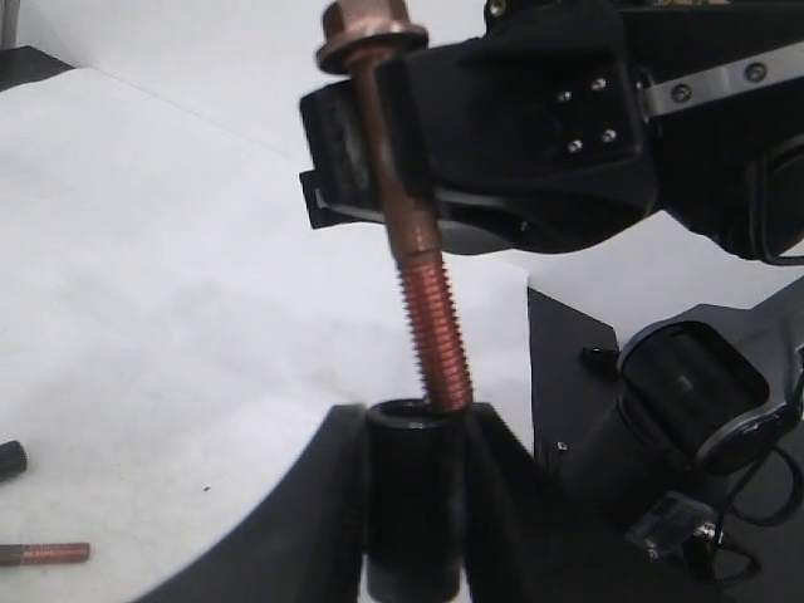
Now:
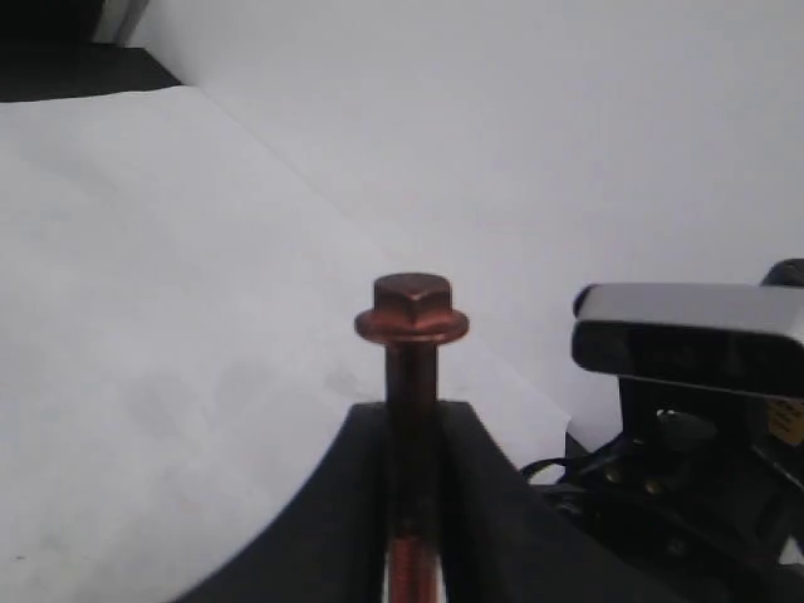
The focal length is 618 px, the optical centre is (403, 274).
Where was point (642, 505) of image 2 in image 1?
moved
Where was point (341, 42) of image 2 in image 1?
out of view
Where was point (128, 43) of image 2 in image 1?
[14, 44]
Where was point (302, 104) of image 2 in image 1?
[189, 57]
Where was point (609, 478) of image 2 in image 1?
moved
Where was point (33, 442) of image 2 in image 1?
out of view
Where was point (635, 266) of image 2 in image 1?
hidden
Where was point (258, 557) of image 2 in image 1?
on the gripper
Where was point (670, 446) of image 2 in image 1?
moved
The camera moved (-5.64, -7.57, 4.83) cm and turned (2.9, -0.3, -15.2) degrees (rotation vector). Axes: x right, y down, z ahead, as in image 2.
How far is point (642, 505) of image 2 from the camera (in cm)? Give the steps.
Same point in image 1: it moved, so can't triangulate
Estimated depth: about 18.8 cm
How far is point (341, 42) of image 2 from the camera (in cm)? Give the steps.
Same point in image 1: out of view, so can't triangulate
Estimated depth: about 56.8 cm
